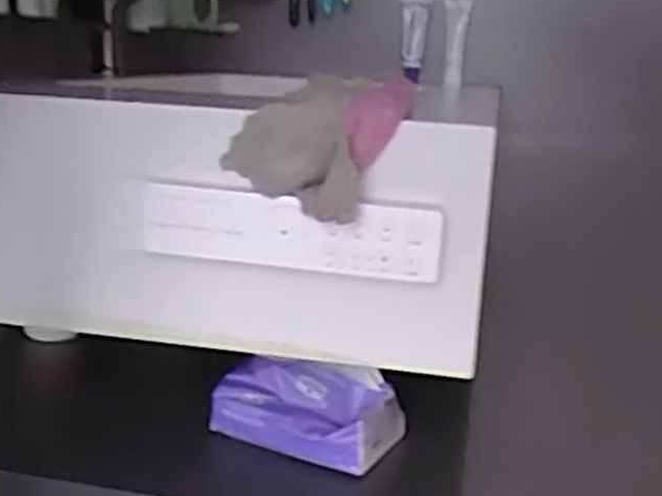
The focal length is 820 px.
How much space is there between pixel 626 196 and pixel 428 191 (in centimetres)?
105.8

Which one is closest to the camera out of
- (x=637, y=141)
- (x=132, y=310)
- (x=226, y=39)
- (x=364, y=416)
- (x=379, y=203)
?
(x=379, y=203)

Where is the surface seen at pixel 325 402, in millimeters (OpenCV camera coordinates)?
(-5, 141, 741)

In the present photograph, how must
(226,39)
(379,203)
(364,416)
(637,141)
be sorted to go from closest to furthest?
(379,203)
(364,416)
(226,39)
(637,141)

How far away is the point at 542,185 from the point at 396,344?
878 millimetres

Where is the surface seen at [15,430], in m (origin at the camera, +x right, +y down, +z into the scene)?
(-0.293, 0.169, 0.757)

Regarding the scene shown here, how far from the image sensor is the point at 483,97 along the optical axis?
1.34 meters

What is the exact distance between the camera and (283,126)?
1.795 feet

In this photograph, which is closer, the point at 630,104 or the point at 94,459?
the point at 94,459

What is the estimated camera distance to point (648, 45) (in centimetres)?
135.7

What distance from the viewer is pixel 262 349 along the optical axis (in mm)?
612

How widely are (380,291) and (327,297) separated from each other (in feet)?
0.12

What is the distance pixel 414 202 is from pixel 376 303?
7.6cm

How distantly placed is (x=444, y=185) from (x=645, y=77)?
98.9 cm

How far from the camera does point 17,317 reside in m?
0.64

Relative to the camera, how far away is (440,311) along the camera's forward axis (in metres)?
0.56

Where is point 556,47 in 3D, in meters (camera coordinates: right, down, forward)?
(0.359, -0.319, 1.302)

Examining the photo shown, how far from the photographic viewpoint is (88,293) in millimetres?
610

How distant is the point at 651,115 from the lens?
4.660 feet

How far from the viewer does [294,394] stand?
0.75 metres

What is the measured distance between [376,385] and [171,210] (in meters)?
0.27

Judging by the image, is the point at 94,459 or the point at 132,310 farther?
the point at 94,459

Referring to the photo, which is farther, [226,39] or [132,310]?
[226,39]
